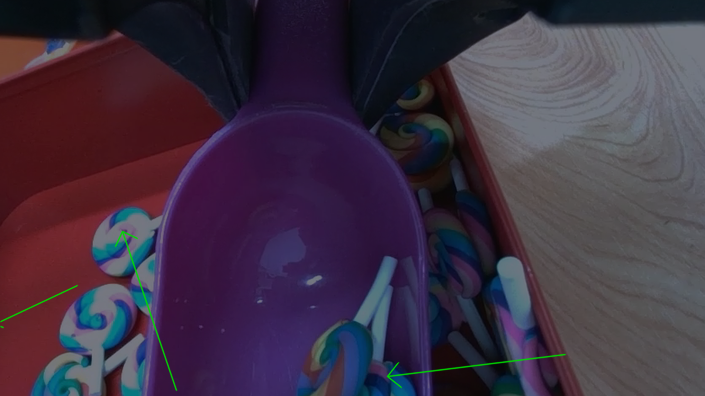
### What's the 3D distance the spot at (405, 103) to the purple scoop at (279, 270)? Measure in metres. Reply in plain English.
The Euclidean distance from the spot at (405, 103) to the purple scoop at (279, 270) measures 0.071 meters.

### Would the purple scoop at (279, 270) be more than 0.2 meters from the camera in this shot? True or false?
False.

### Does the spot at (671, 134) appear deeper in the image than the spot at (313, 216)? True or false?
True.

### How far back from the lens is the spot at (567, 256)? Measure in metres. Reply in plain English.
The spot at (567, 256) lies at roughly 0.152 meters from the camera.

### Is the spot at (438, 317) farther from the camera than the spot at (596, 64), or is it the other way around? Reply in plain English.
Between the spot at (438, 317) and the spot at (596, 64), the one lying at greater depth is the spot at (596, 64).

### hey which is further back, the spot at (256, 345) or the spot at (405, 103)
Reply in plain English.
In this photo, of the spot at (256, 345) and the spot at (405, 103), the more distant one is the spot at (405, 103).

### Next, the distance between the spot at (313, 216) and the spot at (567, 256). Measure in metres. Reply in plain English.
Between the spot at (313, 216) and the spot at (567, 256), the distance is 0.076 meters.

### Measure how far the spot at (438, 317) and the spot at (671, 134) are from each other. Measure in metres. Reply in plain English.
Measured point to point, the spot at (438, 317) and the spot at (671, 134) are 0.081 meters apart.

